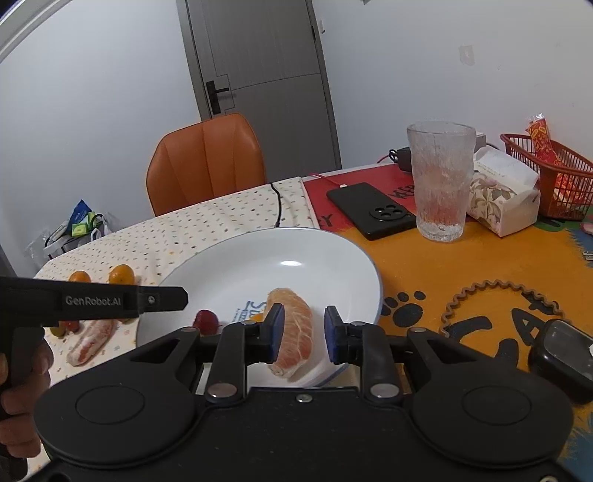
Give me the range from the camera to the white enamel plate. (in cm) about 28.5 cm
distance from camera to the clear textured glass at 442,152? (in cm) about 24.0 cm
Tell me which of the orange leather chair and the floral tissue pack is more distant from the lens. the orange leather chair
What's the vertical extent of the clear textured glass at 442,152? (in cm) about 12.6 cm
